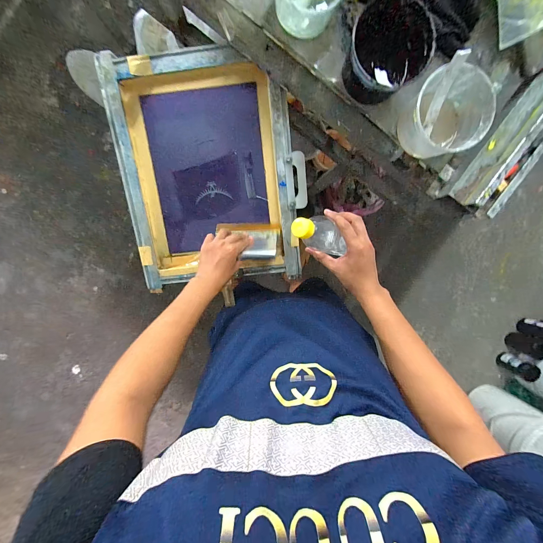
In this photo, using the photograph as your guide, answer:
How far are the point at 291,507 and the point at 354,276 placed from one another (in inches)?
13.17

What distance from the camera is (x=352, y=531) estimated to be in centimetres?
15.8

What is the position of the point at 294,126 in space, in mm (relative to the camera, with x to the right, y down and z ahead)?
(54, -344, 606)

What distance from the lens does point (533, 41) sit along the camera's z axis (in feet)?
1.574

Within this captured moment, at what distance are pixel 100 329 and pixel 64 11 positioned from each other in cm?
155.1

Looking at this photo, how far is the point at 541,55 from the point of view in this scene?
487 millimetres

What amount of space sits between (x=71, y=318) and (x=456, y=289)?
222.3cm

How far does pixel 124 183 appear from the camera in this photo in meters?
0.602

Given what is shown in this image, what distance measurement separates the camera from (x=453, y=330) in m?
1.544

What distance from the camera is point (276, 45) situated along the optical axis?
484mm

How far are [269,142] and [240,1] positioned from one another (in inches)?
9.30

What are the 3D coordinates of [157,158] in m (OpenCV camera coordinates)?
(-0.276, -0.274, 0.617)

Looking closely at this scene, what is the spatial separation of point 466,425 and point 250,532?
302mm

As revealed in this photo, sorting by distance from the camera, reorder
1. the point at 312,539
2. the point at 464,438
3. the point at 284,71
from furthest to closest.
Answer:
the point at 284,71
the point at 464,438
the point at 312,539

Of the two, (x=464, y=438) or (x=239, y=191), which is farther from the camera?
(x=239, y=191)

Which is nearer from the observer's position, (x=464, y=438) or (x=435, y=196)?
(x=464, y=438)

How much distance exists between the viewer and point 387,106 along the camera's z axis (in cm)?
49.1

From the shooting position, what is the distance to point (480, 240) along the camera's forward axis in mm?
1458

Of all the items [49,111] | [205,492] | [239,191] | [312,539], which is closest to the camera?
[312,539]

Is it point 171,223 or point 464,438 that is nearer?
point 464,438

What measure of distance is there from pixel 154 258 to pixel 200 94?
404mm

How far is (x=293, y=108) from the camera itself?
57.6 cm

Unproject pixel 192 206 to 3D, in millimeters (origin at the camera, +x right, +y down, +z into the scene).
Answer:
(-199, -164, 643)
